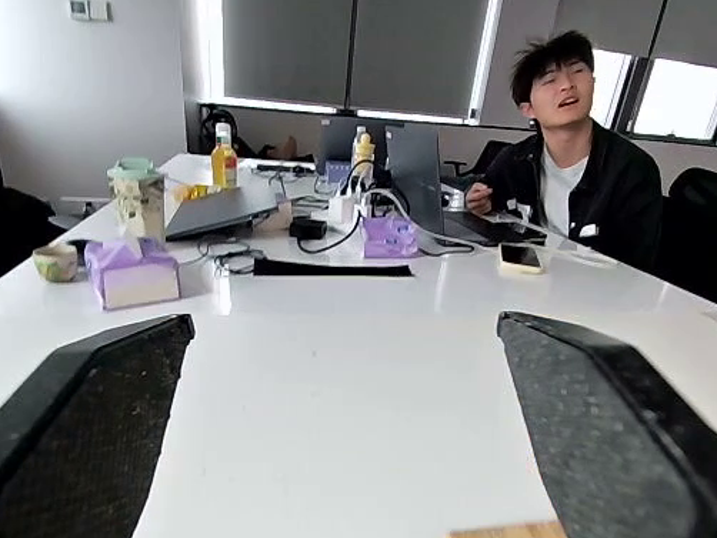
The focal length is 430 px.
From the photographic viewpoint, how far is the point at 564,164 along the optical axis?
1.166 m

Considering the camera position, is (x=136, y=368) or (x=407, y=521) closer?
(x=136, y=368)

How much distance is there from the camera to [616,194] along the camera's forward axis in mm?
1099

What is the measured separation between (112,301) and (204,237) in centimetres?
33.3

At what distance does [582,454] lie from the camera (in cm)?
6.7

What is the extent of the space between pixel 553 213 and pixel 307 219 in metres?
0.659

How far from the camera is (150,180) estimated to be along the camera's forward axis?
682mm

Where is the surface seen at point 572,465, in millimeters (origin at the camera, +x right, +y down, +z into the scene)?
(34, 31, 69)

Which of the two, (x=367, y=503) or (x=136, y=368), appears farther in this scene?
(x=367, y=503)

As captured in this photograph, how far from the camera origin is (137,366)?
73mm

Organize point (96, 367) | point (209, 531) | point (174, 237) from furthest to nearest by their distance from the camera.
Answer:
point (174, 237), point (209, 531), point (96, 367)

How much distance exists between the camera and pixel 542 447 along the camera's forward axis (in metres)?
0.078

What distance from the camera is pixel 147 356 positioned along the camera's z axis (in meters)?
0.077

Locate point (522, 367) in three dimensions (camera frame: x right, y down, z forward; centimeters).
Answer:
(3.3, 2.0, 8.8)

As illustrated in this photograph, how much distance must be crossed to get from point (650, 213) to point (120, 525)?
1.271m

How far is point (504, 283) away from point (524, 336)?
2.430ft

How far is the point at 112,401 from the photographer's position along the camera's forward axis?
65mm

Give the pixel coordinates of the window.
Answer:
[684, 97]
